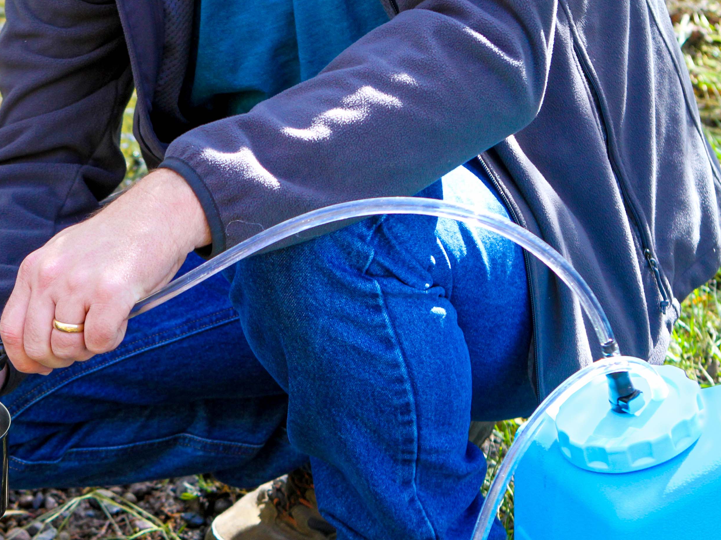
Q1. Camera distance of the filter cap at (631, 432)?
A1. about 119.8cm

Q2. How long is the filter cap at (631, 432) physically?
A2. about 10.5cm

